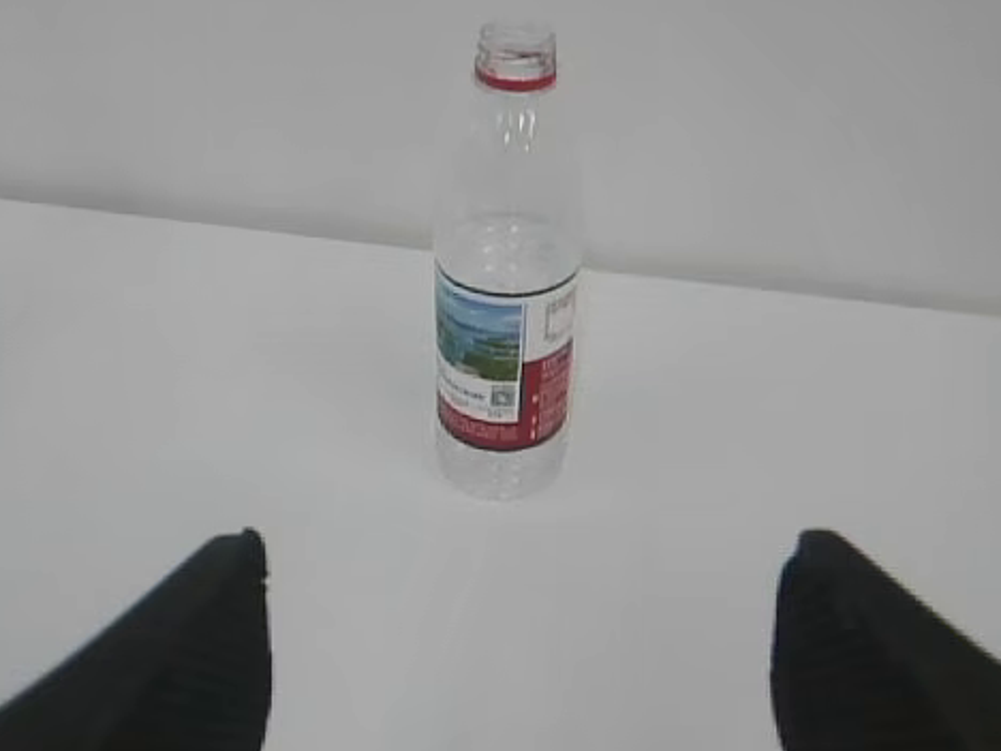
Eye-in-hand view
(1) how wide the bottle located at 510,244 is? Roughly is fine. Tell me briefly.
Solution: Looks like 6 centimeters.
